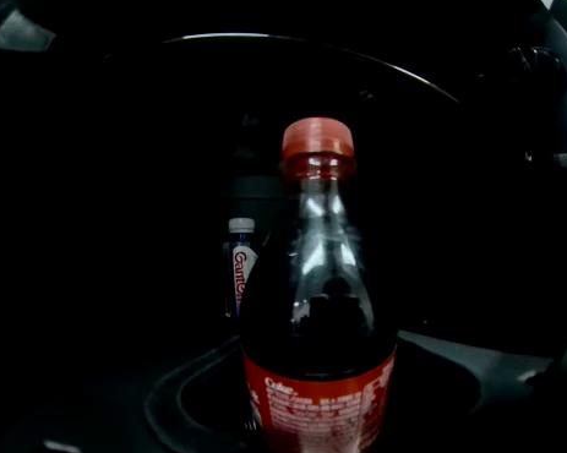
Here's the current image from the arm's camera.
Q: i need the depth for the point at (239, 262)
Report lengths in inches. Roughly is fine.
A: Maybe 8 in.
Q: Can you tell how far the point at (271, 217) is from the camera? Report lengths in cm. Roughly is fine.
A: 25 cm.
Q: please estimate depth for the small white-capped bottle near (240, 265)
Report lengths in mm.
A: It's 207 mm away.
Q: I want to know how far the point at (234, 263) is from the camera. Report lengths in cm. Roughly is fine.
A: About 21 cm from the camera.
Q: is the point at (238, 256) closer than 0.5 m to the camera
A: yep
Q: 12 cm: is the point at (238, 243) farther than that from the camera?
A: yep
